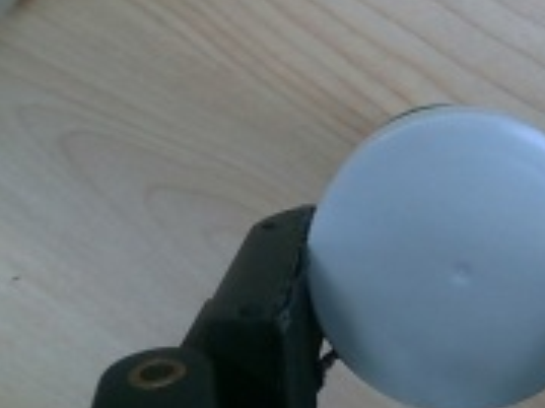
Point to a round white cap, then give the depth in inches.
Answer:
(x=455, y=260), 3.3 in
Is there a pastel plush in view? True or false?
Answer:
false
